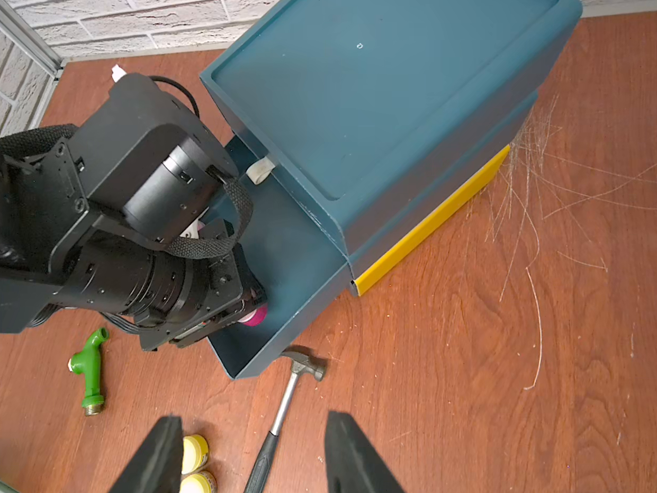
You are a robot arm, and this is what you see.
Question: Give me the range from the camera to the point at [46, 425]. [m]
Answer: Approx. 0.436 meters.

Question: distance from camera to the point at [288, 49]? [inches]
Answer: Approx. 10.9 inches.

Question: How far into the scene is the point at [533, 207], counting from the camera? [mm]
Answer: Approx. 438 millimeters.

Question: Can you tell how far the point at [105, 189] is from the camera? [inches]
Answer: Approx. 5.6 inches.

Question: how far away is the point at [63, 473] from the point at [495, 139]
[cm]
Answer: Approx. 60.9 centimeters.

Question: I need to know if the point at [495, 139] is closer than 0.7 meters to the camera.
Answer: Yes.

